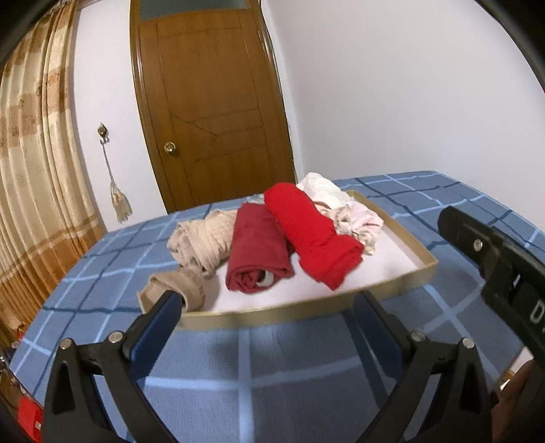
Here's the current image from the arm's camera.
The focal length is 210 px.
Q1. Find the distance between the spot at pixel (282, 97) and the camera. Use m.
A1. 1.180 metres from the camera.

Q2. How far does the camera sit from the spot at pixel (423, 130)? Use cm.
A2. I'd say 51.8 centimetres.

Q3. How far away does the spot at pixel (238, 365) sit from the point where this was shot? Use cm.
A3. 15.4 centimetres from the camera.

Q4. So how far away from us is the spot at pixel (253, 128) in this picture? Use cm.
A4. Roughly 119.6 centimetres from the viewpoint.

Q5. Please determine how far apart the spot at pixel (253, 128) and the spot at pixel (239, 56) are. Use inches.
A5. Looks like 20.6 inches.

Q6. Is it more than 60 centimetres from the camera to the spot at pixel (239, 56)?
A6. Yes

